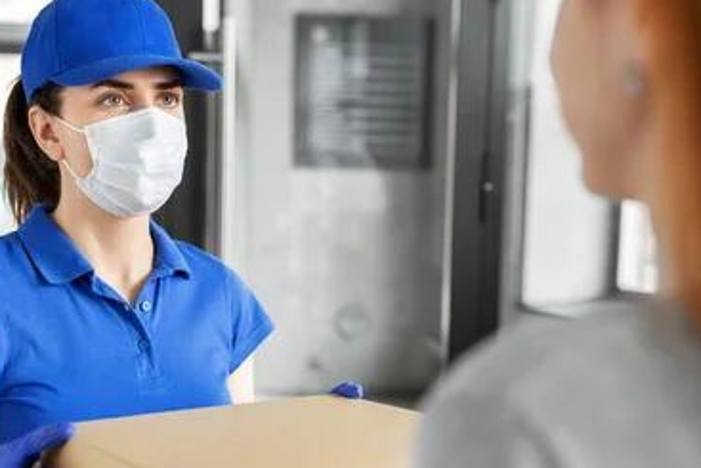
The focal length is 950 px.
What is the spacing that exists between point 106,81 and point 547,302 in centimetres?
164

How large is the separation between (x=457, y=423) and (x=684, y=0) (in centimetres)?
21

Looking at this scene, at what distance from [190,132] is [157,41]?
3.09 ft

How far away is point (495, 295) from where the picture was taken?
8.08 feet

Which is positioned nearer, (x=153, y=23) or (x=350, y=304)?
(x=153, y=23)

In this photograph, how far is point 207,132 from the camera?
7.19 feet

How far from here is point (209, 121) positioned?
219 centimetres

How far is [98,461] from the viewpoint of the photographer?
74cm

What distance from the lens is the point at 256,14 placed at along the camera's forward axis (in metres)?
2.25

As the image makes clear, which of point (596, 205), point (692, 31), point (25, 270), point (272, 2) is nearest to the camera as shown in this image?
point (692, 31)

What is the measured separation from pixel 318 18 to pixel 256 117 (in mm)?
291

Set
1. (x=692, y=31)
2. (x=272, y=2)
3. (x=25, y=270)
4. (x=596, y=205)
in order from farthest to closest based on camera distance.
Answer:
(x=596, y=205) → (x=272, y=2) → (x=25, y=270) → (x=692, y=31)

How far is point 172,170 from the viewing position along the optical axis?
1.34 meters

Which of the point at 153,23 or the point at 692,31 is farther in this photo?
the point at 153,23

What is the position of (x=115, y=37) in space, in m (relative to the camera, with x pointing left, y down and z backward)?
(0.30, -0.25, -1.20)

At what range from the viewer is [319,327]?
2.38 meters

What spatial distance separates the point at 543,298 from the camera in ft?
8.54

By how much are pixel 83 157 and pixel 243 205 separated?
1.00 meters

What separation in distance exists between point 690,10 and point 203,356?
95 centimetres

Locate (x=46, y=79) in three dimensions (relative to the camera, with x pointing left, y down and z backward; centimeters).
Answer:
(40, -20, -122)

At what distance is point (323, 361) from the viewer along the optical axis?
2384 mm

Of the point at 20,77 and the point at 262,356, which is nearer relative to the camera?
the point at 20,77

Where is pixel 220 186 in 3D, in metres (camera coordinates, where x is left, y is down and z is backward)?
(0.31, -0.11, -2.22)
